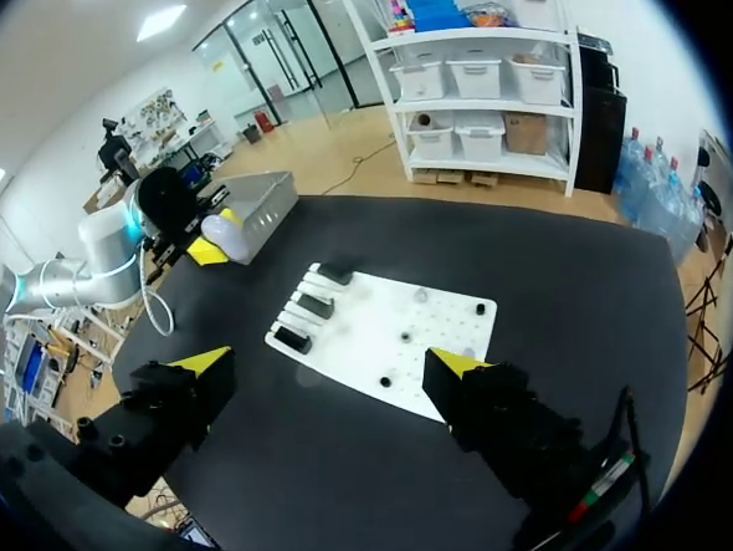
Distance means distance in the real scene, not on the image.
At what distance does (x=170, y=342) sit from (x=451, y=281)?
0.548 metres

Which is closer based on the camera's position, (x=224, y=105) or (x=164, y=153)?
(x=164, y=153)

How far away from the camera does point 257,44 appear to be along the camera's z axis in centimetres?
253.2

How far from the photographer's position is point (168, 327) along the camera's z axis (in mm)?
458

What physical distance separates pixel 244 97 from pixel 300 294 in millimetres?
4691

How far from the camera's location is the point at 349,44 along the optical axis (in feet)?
7.808

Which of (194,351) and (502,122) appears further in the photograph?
(502,122)

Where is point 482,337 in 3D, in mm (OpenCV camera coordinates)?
(139, 75, 287)

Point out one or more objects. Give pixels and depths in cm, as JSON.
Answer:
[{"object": "grey metal box", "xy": [262, 199], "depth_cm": 49.6}]

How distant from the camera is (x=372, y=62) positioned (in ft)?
3.653

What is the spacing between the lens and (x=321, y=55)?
2.540m

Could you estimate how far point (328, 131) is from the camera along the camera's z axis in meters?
2.893

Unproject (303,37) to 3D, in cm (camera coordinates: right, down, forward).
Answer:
(-72.6, -311.4, 231.7)

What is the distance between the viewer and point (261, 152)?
3203mm

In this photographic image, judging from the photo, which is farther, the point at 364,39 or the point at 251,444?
the point at 364,39

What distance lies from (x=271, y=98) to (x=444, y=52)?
3.339 meters

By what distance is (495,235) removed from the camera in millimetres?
376

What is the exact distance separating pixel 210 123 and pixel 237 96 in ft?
2.280
